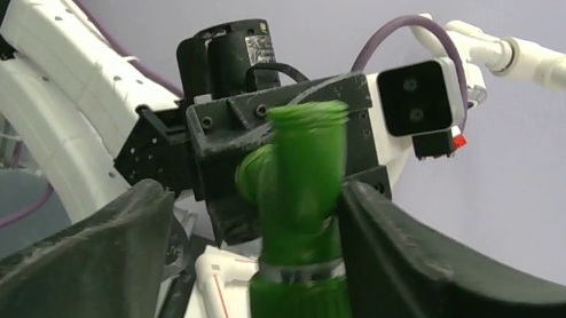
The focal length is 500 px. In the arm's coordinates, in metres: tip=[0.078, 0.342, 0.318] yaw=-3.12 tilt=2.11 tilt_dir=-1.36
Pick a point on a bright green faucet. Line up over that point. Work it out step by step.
Bright green faucet: at (291, 174)
Where the gripper would land: (253, 195)
Offset right in the picture: about 0.006 m
Offset up in the picture: about -0.015 m, ignoring height (the point only appears above the landing spot because of the viewpoint)
Picture right, in the arm's axes = (cos(yaw), sin(yaw)) = (cos(-3.12), sin(-3.12)) = (-1.000, -0.022)
Picture up, in the arm's axes = (-sin(yaw), cos(yaw)) = (0.022, -1.000)
Move = offset right * picture right + offset up * picture up = 0.006 * (-1.000, -0.022) + (-0.015) * (0.022, -1.000) = (-0.006, 0.015) m
New position = tip + move = (0.078, 0.342) + (-0.006, 0.015) = (0.072, 0.357) m
Distance to move = sqrt((-0.006)^2 + 0.015^2) = 0.016 m
Lined up already (within 0.02 m)? 0.016 < 0.02, so yes
